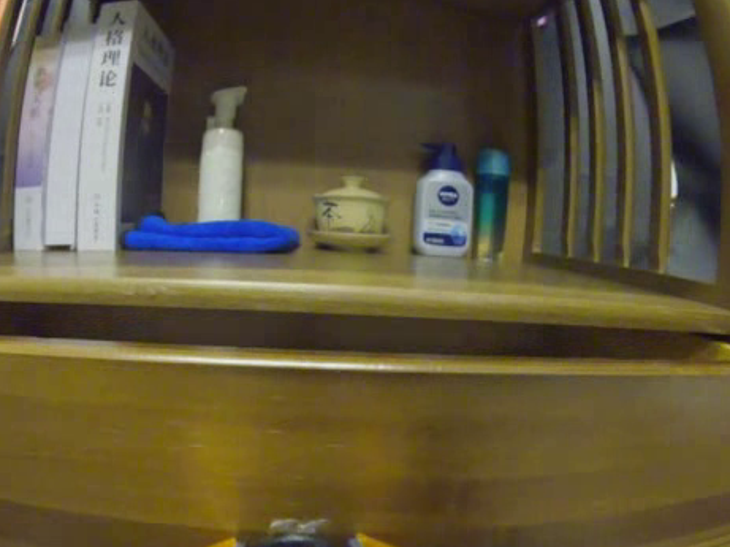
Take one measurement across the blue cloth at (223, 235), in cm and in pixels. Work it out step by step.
Real size: about 14.5 cm
Edges: (127, 233), (298, 237)
Size in the image = sqrt((298 - 127)^2 + (237 - 233)^2) = 171 px
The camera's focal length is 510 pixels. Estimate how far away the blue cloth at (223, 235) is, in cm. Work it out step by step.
Depth = focal length * real size / size in the image = 510 * 14.5 / 171 = 43.2 cm
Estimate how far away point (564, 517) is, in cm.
14.5
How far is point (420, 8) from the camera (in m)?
0.474
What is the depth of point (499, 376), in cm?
13.2
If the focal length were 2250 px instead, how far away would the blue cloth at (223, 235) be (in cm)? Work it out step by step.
Depth = focal length * real size / size in the image = 2250 * 14.5 / 171 = 190.8 cm
